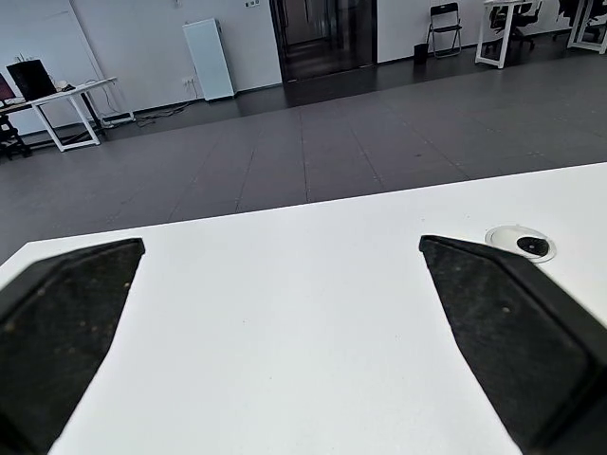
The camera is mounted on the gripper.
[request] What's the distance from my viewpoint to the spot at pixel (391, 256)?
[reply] 330 millimeters.
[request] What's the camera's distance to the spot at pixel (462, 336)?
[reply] 78 millimeters.
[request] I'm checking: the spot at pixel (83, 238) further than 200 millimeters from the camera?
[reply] Yes.
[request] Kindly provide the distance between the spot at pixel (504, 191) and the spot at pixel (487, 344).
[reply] 413 millimeters.
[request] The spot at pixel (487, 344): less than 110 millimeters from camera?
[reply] Yes.
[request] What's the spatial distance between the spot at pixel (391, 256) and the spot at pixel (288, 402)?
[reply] 190 millimeters.
